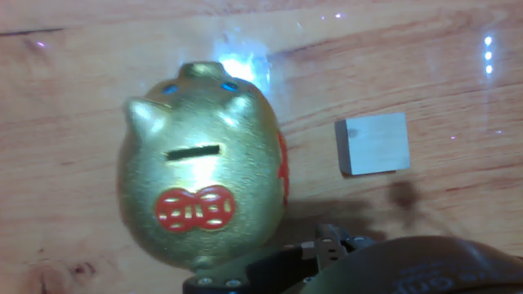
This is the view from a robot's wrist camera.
<question>If the shiny golden piggy bank were stacked directly on top of the small pale wooden cube at pixel column 373, row 143, which way would the shiny golden piggy bank have to shift sideways in the image: right or left?</question>
<answer>Right</answer>
<question>From the camera's view, which way should the small pale wooden cube at pixel column 373, row 143 be slid if it is meant to get closer to the shiny golden piggy bank sideways: left or right?</question>
<answer>Left</answer>
